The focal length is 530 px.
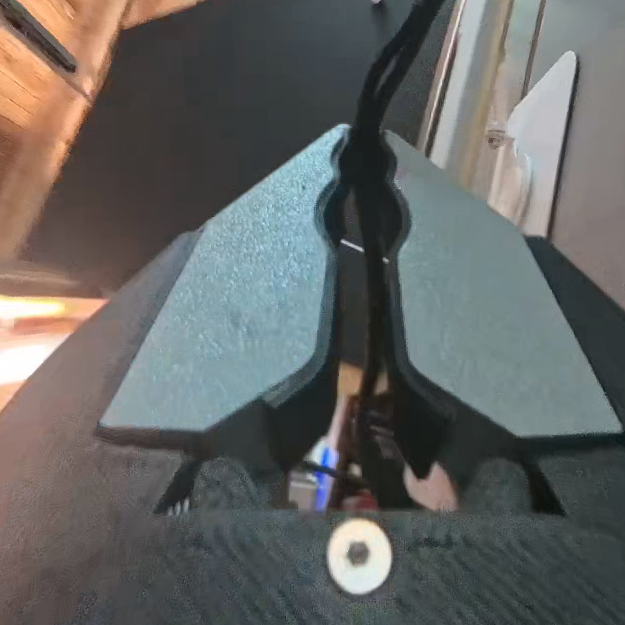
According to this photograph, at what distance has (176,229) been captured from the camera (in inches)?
16.67

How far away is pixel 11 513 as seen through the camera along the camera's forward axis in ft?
0.22

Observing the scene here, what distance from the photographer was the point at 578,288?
0.271 ft

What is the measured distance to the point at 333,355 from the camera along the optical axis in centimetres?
8.4

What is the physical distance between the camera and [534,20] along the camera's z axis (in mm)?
484

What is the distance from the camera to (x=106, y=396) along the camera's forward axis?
0.249ft
